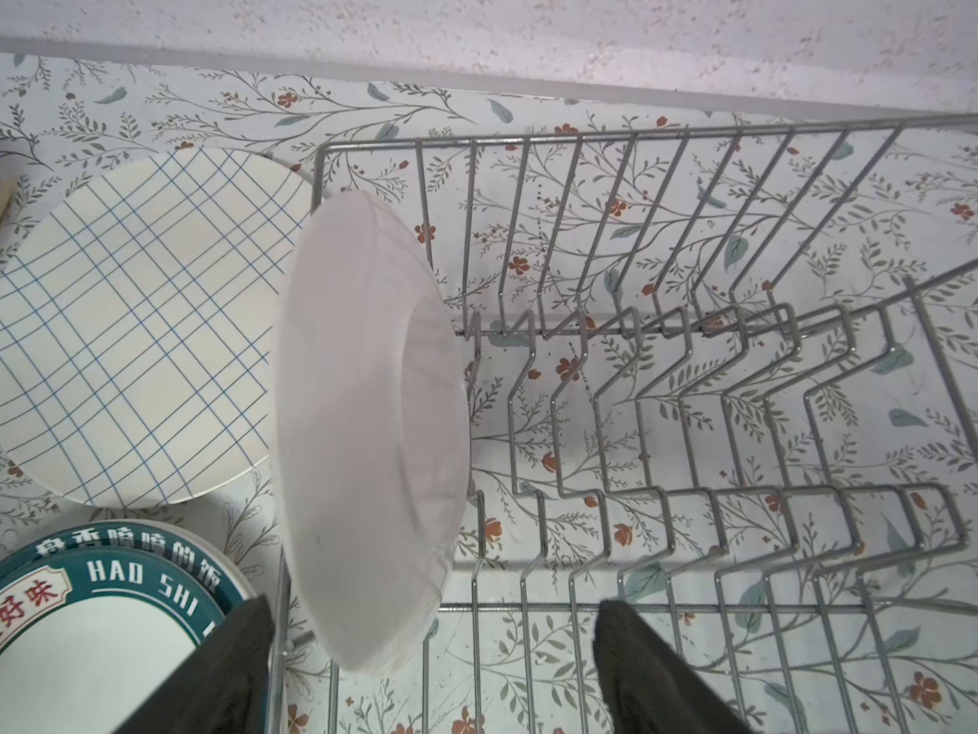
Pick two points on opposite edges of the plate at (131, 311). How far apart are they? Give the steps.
Real size ≈ 25.2 cm
Opposite edges: (105, 506), (165, 154)
Size in the image = √((165 - 105)² + (506 - 154)²) = 357 px
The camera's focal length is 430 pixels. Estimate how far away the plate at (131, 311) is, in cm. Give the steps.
Depth = focal length · real size / size in the image = 430 · 25.2 / 357 = 30.4 cm
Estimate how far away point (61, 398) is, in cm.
28.5
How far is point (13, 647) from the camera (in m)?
0.229
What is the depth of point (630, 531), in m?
0.258
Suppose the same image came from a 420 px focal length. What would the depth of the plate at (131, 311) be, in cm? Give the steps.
Depth = focal length · real size / size in the image = 420 · 25.2 / 357 = 29.6 cm
